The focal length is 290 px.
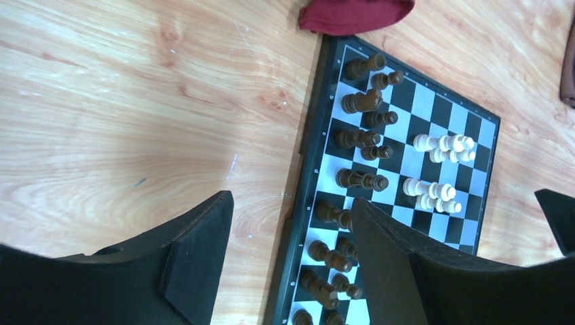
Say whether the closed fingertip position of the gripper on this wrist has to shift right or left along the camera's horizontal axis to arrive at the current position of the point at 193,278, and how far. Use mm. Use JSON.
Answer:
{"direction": "left", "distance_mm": 31}

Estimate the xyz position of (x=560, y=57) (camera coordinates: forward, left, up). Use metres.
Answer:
(0.488, -0.451, 0.183)

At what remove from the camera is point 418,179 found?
12.06 inches

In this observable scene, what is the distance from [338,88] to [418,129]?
10.9cm

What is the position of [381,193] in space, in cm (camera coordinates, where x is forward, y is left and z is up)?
(28.2, -8.5, -2.7)

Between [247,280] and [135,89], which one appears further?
[247,280]

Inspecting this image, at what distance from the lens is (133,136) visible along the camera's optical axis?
0.19 m

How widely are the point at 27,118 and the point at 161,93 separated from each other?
7.4 centimetres

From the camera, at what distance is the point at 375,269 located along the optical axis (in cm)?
10.2

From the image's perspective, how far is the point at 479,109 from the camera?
354 mm

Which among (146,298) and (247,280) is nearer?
(146,298)

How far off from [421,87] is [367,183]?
13.3 centimetres

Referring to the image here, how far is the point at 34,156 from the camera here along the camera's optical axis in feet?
0.55

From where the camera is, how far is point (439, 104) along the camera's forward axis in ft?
1.04

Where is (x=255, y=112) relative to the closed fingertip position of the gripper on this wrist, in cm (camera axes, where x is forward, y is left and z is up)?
(8.3, 2.8, 6.0)

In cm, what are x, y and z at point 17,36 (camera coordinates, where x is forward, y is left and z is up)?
(16.0, 15.2, 7.1)

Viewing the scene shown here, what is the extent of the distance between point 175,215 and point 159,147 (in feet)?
0.16

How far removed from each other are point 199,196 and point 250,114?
0.07 meters

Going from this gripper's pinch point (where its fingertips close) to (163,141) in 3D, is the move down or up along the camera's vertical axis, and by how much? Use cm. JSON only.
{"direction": "up", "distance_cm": 3.5}

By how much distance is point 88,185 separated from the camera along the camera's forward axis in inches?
7.13

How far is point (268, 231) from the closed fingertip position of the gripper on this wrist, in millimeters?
104

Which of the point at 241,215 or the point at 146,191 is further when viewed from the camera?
the point at 241,215

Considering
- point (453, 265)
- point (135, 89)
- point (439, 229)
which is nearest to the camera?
point (453, 265)

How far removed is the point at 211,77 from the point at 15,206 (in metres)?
0.14

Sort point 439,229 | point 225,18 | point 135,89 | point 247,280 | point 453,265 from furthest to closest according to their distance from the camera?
point 439,229 > point 247,280 > point 225,18 > point 135,89 > point 453,265

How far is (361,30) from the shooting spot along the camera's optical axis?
0.24 m

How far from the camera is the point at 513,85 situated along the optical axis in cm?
42.1
